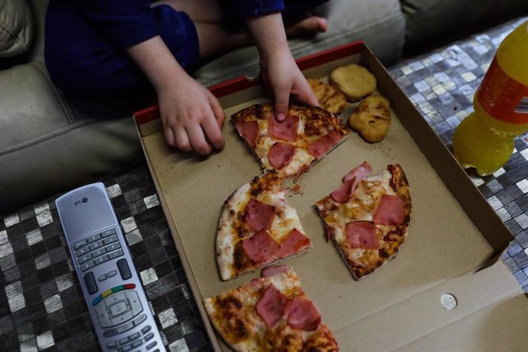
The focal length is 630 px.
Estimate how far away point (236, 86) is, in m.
0.773
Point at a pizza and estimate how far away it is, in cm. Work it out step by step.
Position in the image: (367, 216)
Edge pixels: (353, 276), (387, 166)
Span in the image = √((387 − 353)² + (276 − 166)²) = 115 px
Real span ≈ 12.6 cm
Distance from the camera = focal length × real span ÷ span in the image = 630 × 12.6 ÷ 115 = 69.0 cm
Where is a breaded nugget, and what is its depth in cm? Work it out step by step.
Position in the image: (372, 118)
Edge pixels: (365, 139), (379, 96)
Span in the image = √((379 − 365)² + (139 − 96)²) = 45 px
Real span ≈ 5.5 cm
Distance from the camera = focal length × real span ÷ span in the image = 630 × 5.5 ÷ 45 = 77.0 cm
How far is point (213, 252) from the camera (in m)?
0.691
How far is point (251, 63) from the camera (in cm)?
81.1
